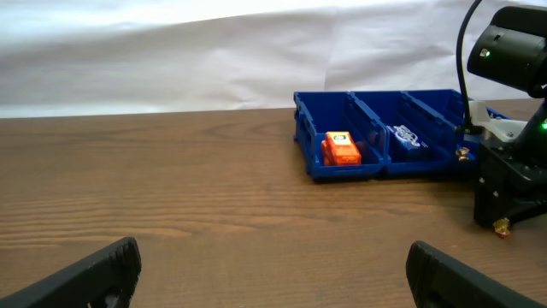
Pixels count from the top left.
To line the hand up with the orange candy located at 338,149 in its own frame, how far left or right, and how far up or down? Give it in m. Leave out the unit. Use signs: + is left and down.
[-0.082, 0.094]

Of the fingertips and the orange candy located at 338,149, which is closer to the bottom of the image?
The fingertips

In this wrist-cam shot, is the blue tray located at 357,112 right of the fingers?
Yes

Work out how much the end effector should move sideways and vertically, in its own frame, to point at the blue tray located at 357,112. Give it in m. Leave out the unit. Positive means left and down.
[-0.119, 0.062]

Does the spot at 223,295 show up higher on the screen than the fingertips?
No

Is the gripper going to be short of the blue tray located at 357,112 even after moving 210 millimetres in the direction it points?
Yes

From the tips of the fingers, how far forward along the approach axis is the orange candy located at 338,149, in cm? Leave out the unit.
29.0

